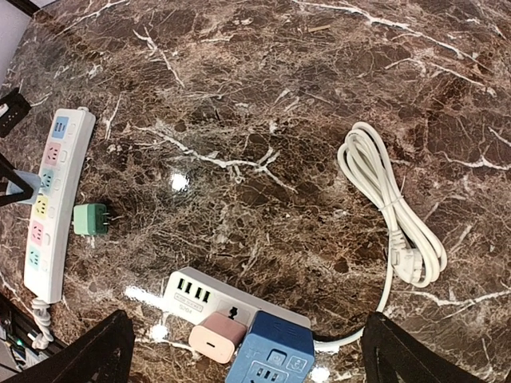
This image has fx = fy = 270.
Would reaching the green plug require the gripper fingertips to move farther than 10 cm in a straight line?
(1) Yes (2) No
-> (1)
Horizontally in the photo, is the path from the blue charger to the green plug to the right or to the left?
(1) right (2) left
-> (2)
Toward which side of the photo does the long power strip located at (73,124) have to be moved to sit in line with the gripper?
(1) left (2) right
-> (2)
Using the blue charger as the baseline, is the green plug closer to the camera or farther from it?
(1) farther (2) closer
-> (1)
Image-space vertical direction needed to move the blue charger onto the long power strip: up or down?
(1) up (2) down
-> (1)
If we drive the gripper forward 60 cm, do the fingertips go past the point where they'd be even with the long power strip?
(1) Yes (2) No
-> (1)
